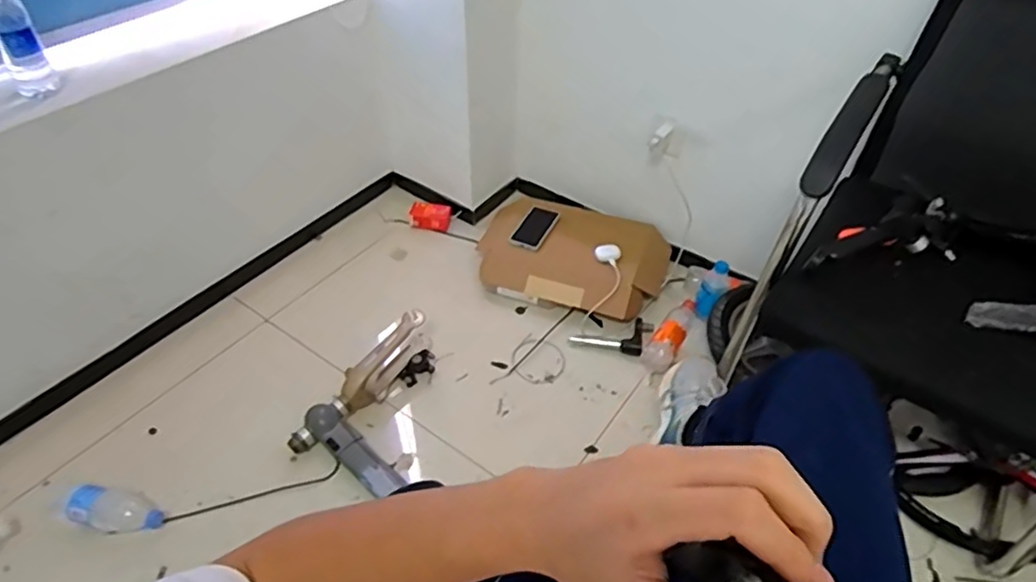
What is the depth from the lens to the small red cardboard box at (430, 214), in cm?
172.4
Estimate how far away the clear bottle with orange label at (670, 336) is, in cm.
143.8
